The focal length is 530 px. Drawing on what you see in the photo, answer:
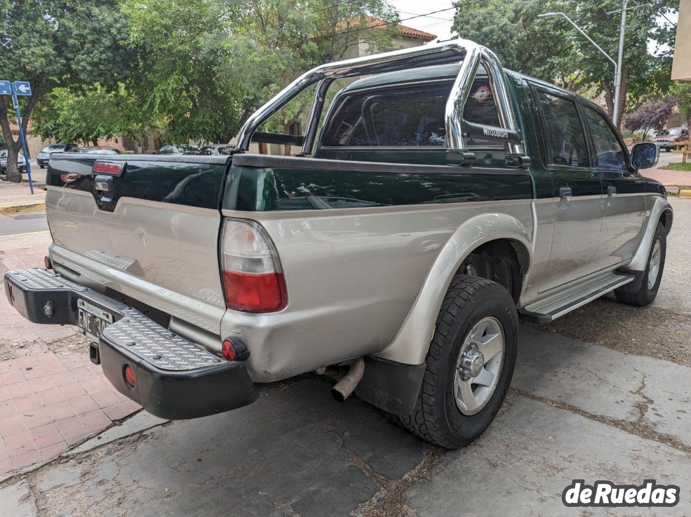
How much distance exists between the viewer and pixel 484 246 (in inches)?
114

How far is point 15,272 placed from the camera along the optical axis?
2961mm

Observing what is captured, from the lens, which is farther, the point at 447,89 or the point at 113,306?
the point at 447,89

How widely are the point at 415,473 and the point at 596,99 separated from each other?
52565mm

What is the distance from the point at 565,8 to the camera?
891 inches

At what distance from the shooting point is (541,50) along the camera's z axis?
29969 mm

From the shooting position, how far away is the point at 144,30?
760 inches

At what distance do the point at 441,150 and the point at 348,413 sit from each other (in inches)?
65.0

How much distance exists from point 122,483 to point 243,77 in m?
18.6

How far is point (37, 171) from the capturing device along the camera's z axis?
2942cm

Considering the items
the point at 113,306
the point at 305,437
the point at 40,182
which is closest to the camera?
the point at 113,306

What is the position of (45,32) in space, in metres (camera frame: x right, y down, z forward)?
(-10.32, -7.80, 18.16)

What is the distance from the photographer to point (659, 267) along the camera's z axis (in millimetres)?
4984

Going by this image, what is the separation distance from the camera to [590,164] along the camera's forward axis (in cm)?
386

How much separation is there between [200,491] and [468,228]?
1.72 m

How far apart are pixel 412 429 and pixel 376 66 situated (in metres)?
2.34

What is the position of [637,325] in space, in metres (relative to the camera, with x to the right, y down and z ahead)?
(2.45, 0.56, 4.42)

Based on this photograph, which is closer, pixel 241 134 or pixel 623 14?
pixel 241 134

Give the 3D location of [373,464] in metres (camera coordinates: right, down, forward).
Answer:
(0.14, 1.00, 2.56)

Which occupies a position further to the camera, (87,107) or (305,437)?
(87,107)

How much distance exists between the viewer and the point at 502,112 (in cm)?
299

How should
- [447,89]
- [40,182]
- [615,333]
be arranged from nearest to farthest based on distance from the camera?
[447,89]
[615,333]
[40,182]

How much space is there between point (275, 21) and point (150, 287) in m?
19.5
